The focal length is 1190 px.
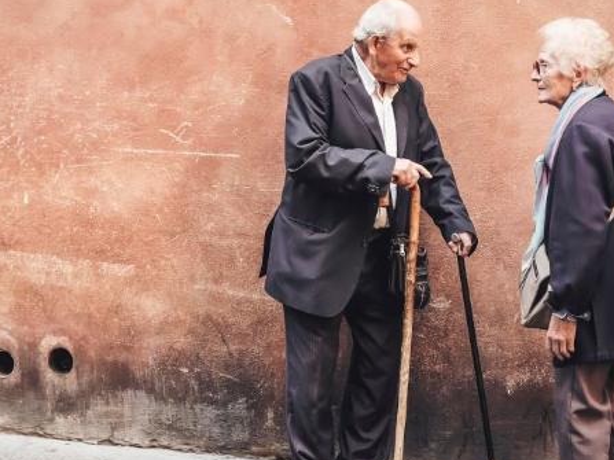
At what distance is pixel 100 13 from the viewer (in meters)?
4.87

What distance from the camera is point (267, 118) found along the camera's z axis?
4.78m

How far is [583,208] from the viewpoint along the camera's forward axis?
12.0 feet

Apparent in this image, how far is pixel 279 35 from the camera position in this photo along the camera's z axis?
4736 mm

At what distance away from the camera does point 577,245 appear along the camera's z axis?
3668 millimetres

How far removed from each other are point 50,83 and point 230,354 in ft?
4.40

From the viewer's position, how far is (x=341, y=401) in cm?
481

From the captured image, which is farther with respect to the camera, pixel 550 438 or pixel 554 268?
pixel 550 438

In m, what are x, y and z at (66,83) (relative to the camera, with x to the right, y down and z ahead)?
(-0.99, -0.60, 4.92)

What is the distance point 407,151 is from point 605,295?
975 mm

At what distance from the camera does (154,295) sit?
490 centimetres

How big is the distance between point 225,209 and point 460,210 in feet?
3.33

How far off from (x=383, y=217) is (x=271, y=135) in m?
0.72

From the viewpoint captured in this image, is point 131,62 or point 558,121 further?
point 131,62

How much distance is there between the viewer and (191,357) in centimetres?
489

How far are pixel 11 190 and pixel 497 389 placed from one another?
2.17 meters

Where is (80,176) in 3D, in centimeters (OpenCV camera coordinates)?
(-94, -22, 494)

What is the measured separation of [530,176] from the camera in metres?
4.66

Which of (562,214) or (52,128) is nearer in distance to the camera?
(562,214)

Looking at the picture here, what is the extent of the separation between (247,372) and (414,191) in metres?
1.17

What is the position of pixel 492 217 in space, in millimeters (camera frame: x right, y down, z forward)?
(732, -49, 4674)
